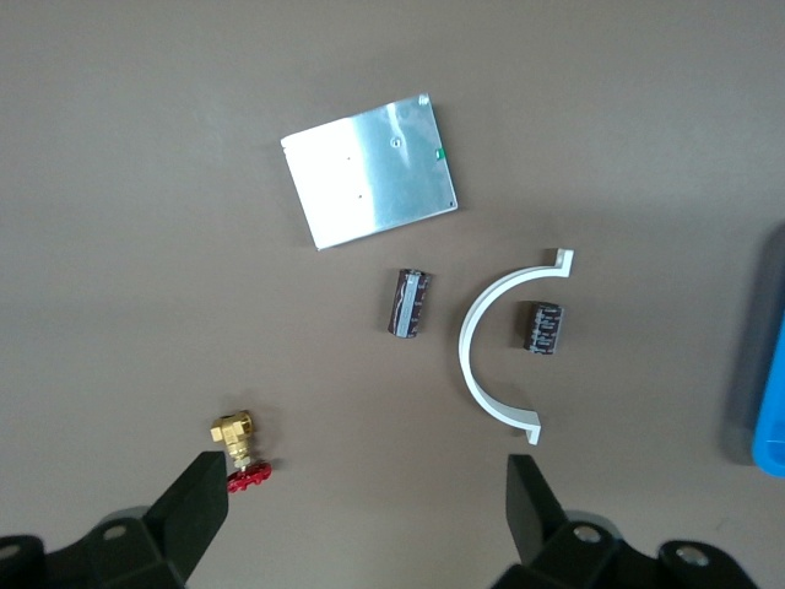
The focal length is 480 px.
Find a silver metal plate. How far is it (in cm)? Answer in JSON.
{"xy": [369, 171], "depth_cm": 40.7}
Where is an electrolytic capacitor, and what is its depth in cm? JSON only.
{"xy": [412, 281], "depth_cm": 44.0}
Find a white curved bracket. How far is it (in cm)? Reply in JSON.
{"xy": [519, 417], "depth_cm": 48.3}
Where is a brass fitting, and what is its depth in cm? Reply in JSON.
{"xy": [233, 430], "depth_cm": 48.6}
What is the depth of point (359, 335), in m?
0.483
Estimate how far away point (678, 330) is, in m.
0.478
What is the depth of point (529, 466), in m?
0.137
